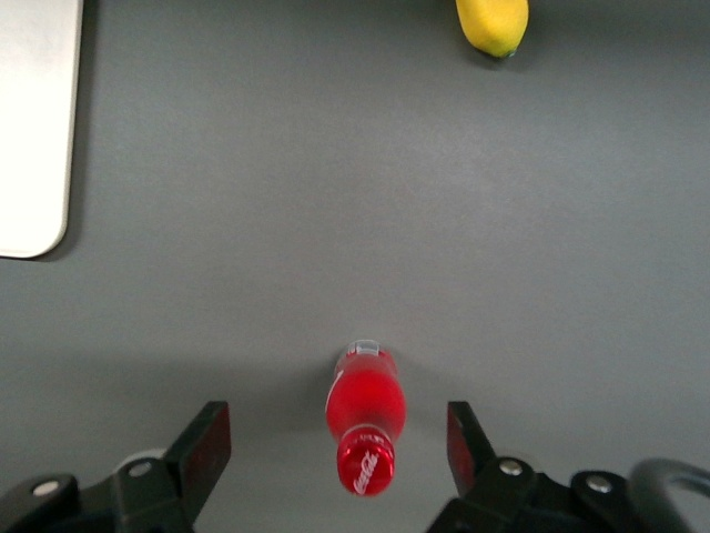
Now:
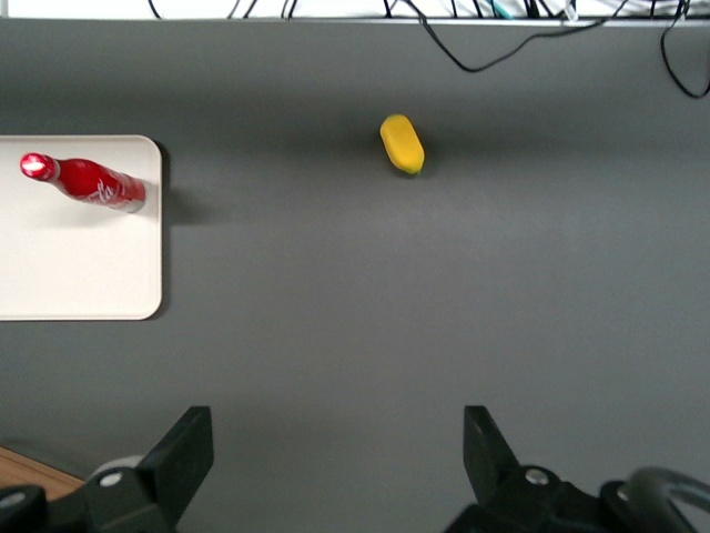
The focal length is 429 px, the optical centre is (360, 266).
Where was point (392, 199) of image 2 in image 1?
[459, 99]
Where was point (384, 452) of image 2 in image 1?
[407, 512]
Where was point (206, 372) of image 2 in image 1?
[129, 355]
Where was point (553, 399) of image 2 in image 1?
[691, 453]
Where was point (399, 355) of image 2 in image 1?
[447, 358]
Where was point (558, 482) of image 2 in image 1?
on the gripper
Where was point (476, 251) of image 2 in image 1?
[589, 198]
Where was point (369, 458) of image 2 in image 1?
[382, 519]
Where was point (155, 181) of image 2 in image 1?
[69, 38]
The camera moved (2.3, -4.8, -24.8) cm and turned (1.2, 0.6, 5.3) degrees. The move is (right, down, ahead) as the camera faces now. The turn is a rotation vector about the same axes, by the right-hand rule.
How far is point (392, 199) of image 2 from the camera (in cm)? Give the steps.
In image 1: (459, 99)
Lens distortion: small
With the camera's turn undone = (459, 99) rotated by (-1.2, -0.6, -5.3) degrees = (438, 101)
Disparity in y = 101 - 199 = -98 px
Pixels from centre = 101 - 266 = -165 px
Depth = (focal length * move down - pixels from centre * move ahead) / disparity = (429 * (-4.8) - (-165) * (-24.8)) / (-98) = (-2059.2 - 4092) / (-98) = -6151.2 / (-98) = 62.8 cm
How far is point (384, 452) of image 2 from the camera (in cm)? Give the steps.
In image 1: (407, 512)
Lens distortion: small
With the camera's turn undone = (407, 512) rotated by (-1.2, -0.6, -5.3) degrees = (426, 518)
Disparity in y = 518 - 452 = 66 px
Pixels from centre = 518 - 266 = 252 px
Depth = (focal length * move down - pixels from centre * move ahead) / disparity = (429 * (-4.8) - 252 * (-24.8)) / 66 = (-2059.2 - (-6249.6)) / 66 = 4190.4 / 66 = 63.5 cm
